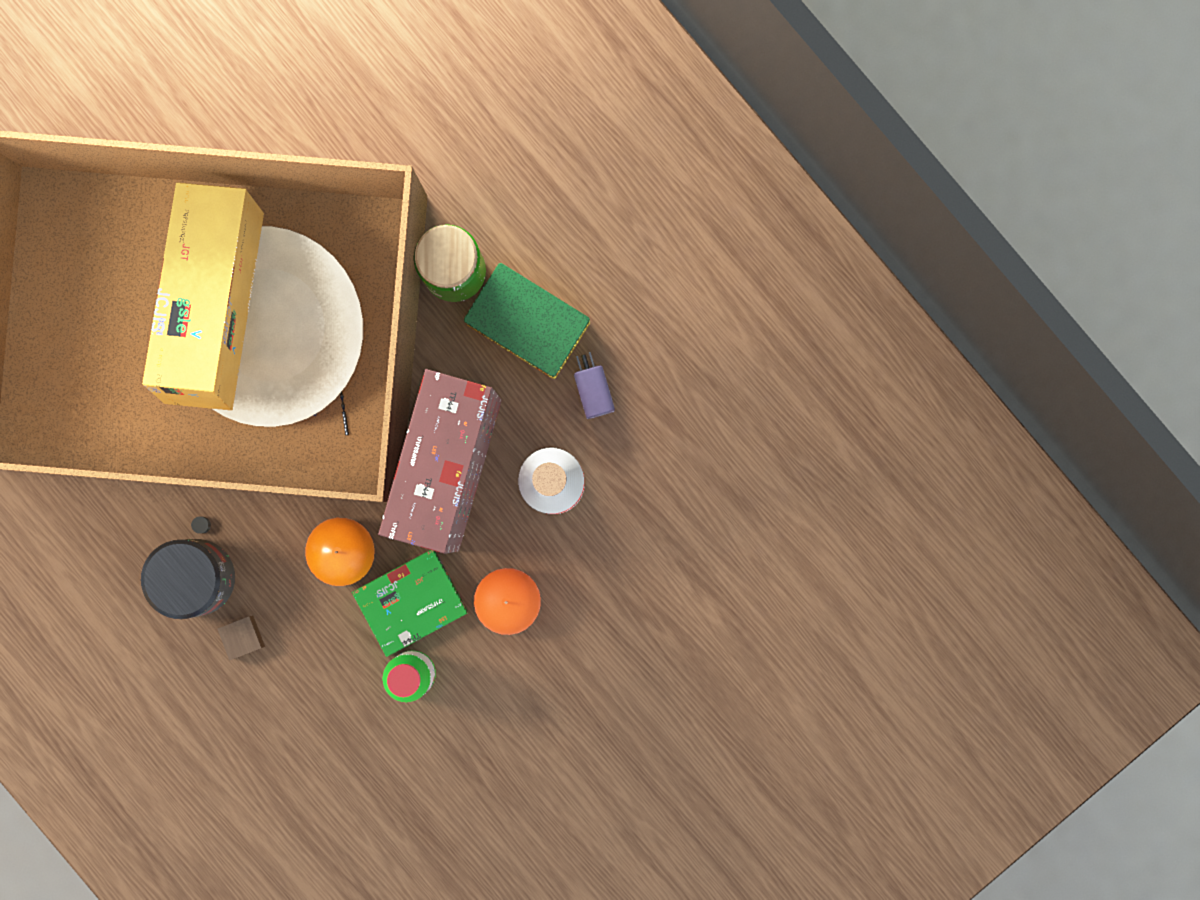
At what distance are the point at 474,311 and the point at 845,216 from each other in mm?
394

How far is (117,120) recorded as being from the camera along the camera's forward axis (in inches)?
103.22

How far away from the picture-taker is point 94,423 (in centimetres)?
261.1

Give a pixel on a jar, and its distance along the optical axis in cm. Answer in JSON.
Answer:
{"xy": [450, 263], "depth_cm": 247.1}

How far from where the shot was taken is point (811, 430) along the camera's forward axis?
2.613m

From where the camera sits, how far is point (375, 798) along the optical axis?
2603 millimetres

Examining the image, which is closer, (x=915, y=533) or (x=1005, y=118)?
(x=915, y=533)

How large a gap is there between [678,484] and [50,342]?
624 mm

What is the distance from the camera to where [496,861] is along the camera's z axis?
2601 mm

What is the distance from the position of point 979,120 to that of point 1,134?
1.301 meters

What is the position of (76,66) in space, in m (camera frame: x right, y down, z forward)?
(-0.509, -0.373, 2.623)

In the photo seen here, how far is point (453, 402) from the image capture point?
2.378m

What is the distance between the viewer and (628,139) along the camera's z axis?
262.1 centimetres

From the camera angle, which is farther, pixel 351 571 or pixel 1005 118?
pixel 1005 118

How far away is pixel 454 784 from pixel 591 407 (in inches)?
15.26

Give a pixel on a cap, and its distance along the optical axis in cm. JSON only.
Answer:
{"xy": [201, 525], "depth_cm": 259.3}

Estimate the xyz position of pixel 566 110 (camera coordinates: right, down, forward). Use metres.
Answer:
(-0.033, -0.330, 2.622)

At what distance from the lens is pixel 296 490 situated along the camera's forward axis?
2392 millimetres
